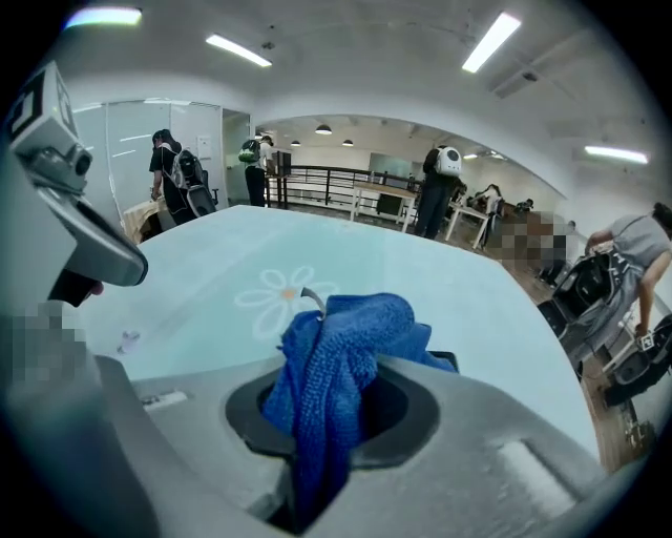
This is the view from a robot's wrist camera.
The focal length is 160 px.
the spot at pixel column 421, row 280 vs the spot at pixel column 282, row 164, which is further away It's the spot at pixel column 282, row 164.
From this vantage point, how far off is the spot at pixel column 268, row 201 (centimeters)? I'd say 349.1 cm.
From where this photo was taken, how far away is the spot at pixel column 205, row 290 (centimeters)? 22.9 cm.
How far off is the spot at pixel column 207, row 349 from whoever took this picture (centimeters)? I'd estimate 15.1 cm.
